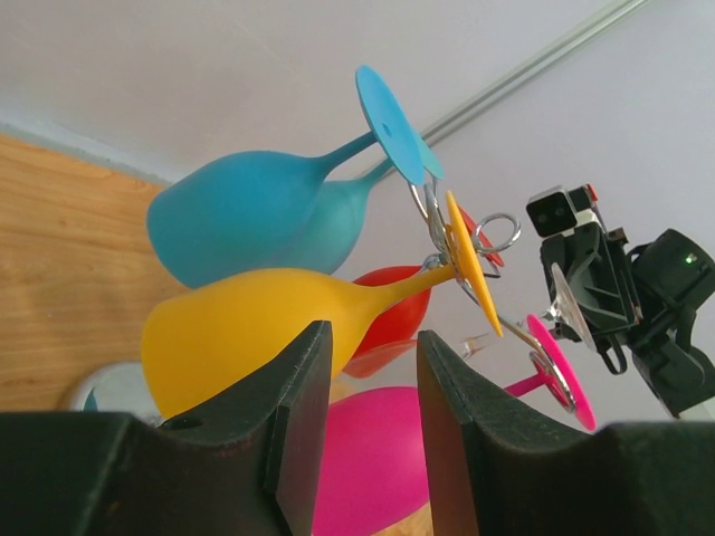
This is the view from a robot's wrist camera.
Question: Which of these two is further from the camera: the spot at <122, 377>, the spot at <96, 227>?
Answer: the spot at <96, 227>

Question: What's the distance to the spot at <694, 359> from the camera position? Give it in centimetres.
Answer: 44.7cm

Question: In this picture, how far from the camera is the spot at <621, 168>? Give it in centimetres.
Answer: 84.2cm

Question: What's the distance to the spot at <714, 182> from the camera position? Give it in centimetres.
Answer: 78.4cm

